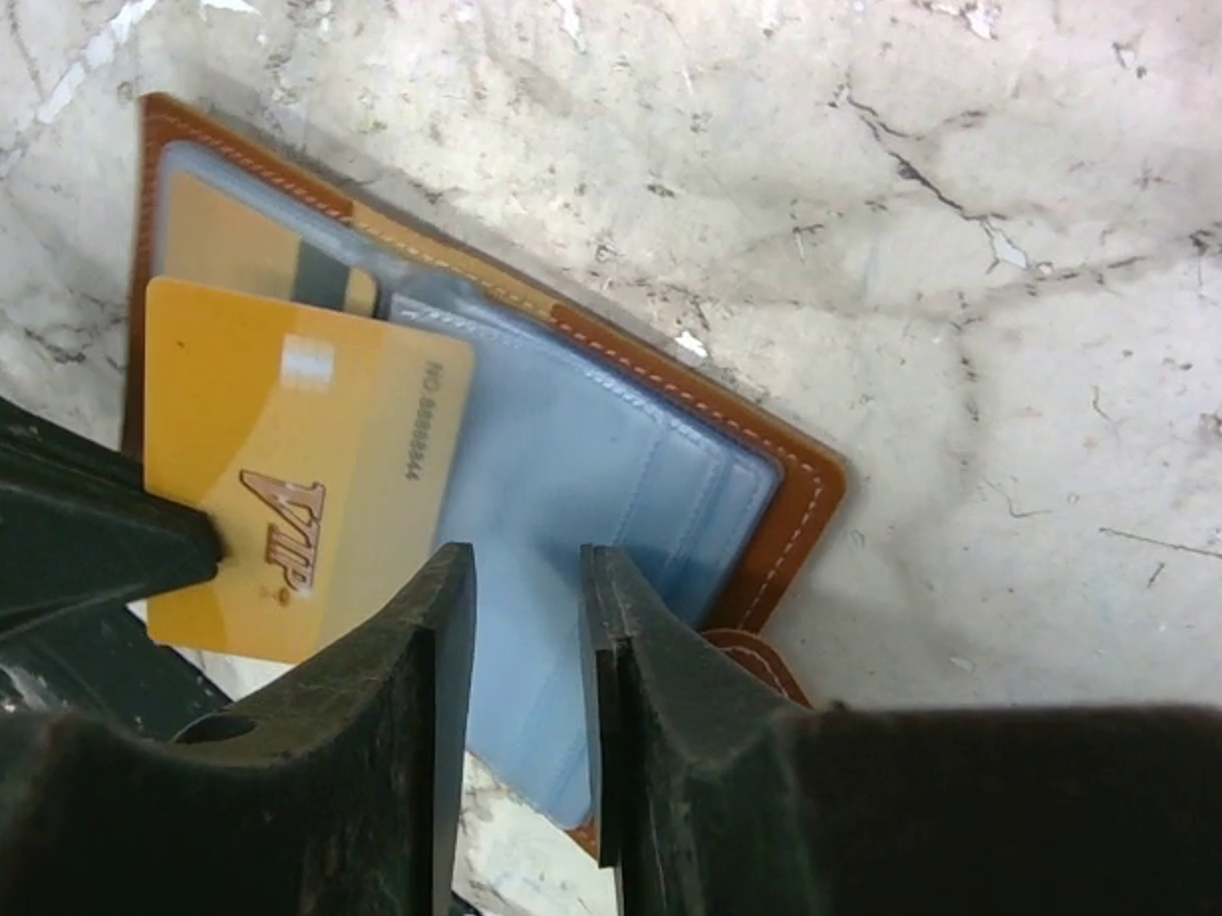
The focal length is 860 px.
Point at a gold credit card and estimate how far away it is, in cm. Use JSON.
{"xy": [306, 398], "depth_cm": 15.3}
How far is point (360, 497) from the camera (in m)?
0.16
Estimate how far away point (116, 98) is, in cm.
20.8
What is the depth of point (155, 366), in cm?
14.8
